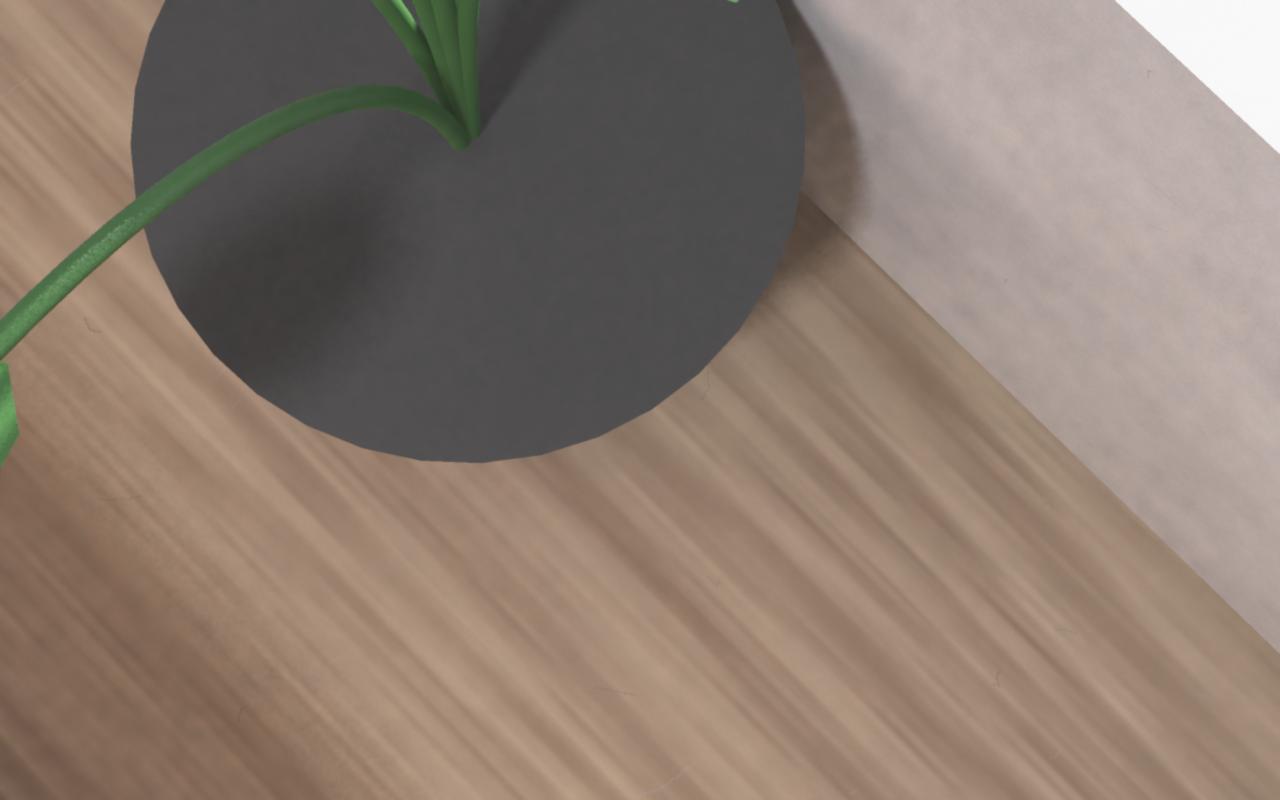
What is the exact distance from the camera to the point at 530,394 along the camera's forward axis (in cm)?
46.6

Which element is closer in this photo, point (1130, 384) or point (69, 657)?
point (1130, 384)

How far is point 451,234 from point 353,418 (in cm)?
4.2

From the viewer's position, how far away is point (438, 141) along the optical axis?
0.475 metres

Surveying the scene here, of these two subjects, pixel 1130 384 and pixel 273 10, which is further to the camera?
pixel 1130 384

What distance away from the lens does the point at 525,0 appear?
1.577ft

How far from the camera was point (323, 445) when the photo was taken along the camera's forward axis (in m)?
0.587

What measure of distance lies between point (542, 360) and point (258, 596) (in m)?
0.146

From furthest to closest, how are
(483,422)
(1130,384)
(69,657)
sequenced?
(69,657)
(1130,384)
(483,422)

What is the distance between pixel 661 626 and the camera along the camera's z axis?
1.902ft

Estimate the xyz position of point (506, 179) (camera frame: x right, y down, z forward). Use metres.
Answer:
(-0.027, -0.044, 0.474)

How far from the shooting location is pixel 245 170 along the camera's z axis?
0.474 m

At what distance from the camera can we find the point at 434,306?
46.9 centimetres

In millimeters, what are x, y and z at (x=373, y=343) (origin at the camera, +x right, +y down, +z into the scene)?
(-53, -11, 467)

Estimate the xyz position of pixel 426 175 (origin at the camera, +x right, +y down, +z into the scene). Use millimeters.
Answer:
(-43, -45, 474)

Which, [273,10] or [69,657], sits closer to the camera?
[273,10]

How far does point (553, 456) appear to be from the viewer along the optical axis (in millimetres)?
587

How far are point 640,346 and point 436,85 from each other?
6.7 cm

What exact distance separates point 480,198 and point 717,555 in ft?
0.473

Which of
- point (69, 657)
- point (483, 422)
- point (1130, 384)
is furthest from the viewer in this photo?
point (69, 657)

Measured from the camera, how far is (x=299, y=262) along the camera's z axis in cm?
47.0

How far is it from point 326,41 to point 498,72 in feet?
0.116

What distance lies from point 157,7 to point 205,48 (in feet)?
0.451
